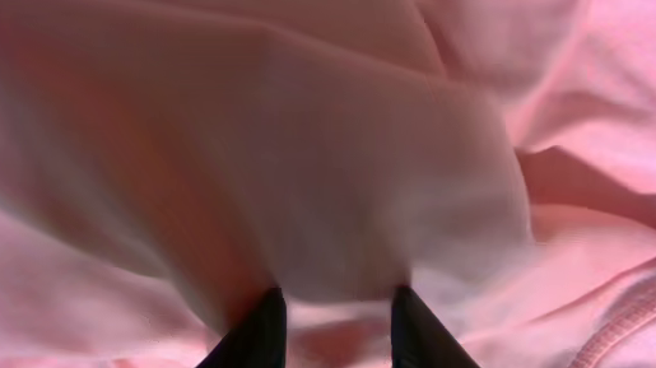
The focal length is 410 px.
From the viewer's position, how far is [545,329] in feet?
0.32

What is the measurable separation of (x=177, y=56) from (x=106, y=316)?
5.9 centimetres

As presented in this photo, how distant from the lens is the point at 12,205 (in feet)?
0.28

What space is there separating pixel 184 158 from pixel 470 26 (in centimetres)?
6.3

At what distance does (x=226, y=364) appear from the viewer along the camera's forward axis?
0.06 m

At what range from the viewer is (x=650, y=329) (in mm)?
95

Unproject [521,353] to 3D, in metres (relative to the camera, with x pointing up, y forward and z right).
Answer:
(-0.041, 0.100, 0.047)

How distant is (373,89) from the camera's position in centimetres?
8.1

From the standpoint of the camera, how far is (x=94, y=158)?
0.08m

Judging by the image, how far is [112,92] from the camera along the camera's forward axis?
0.268 feet

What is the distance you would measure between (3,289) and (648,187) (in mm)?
145

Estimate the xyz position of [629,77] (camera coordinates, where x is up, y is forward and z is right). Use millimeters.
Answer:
(22, 83, 63)

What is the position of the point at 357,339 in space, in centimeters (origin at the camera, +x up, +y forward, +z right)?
(-3.7, 9.9, 0.7)

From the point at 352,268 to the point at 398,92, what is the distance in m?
0.04

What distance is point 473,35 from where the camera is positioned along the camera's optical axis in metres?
0.08

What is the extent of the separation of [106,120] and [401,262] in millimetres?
67

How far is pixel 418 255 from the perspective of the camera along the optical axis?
0.09 meters
